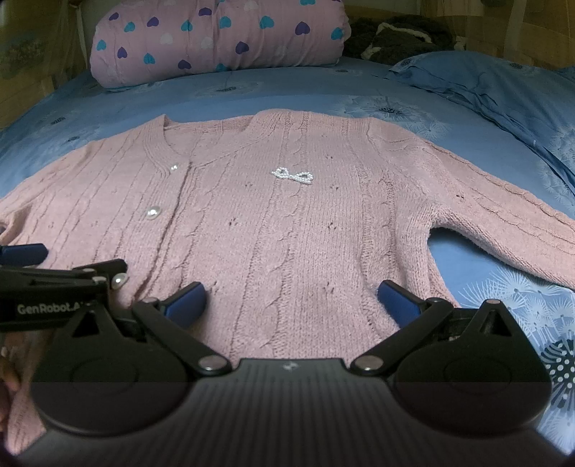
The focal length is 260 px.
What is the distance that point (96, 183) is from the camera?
0.240 m

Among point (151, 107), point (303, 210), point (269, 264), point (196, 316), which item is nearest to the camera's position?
point (196, 316)

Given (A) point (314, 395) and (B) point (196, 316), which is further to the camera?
(B) point (196, 316)

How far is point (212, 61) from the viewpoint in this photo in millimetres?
672

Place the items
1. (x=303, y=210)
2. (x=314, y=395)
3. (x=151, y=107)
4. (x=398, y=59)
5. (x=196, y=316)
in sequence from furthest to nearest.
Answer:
(x=398, y=59), (x=151, y=107), (x=303, y=210), (x=196, y=316), (x=314, y=395)

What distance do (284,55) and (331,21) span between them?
17.9 cm

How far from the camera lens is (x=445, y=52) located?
1.818 feet

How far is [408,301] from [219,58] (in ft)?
2.642

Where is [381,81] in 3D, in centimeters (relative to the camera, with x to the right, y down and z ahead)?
(23.2, -35.7, 59.1)

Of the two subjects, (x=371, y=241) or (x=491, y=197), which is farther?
(x=491, y=197)

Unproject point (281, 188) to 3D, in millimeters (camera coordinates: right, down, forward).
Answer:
(-7, -26, 216)

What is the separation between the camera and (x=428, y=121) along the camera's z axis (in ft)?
1.140

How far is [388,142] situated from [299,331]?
229 mm

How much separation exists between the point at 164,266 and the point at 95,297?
6.8 cm

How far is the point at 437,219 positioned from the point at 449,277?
3.8 centimetres

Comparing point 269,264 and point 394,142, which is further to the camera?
point 394,142

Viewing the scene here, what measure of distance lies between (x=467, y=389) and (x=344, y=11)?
878mm

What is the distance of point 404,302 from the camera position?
0.339 ft

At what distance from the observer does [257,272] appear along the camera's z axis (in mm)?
154

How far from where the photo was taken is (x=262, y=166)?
0.244m

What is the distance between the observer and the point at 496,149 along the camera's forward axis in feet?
0.939

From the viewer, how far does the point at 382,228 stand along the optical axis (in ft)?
0.580

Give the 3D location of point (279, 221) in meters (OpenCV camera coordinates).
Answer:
(-0.008, 0.000, 0.187)
